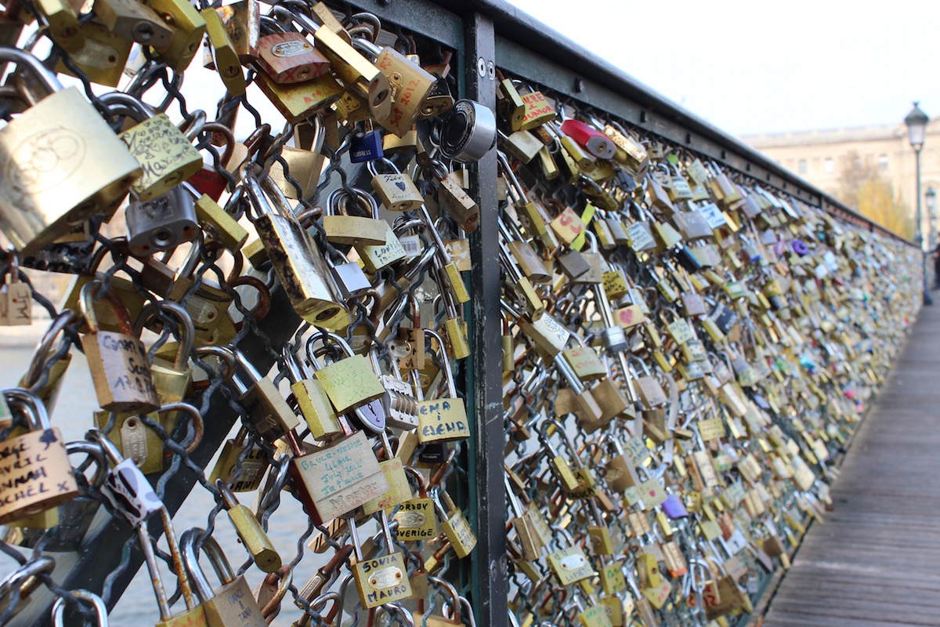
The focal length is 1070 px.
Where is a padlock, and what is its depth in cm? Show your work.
Position in the image: (295, 258)
Edges: (244, 165), (337, 329)
Size in the image = √((337 − 244)² + (329 − 165)²) = 189 px
Real size ≈ 9.6 cm
Distance from the camera = focal length × real size ÷ size in the image = 1070 × 9.6 ÷ 189 = 54.3 cm
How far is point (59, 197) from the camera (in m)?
0.427
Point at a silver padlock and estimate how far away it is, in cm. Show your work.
Position in the image: (160, 222)
Edges: (127, 241), (194, 203)
Size in the image = √((194 − 127)² + (241 − 203)²) = 77 px
Real size ≈ 3.6 cm
Distance from the camera = focal length × real size ÷ size in the image = 1070 × 3.6 ÷ 77 = 50.0 cm
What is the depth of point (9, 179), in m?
0.430
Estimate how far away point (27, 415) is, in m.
0.462
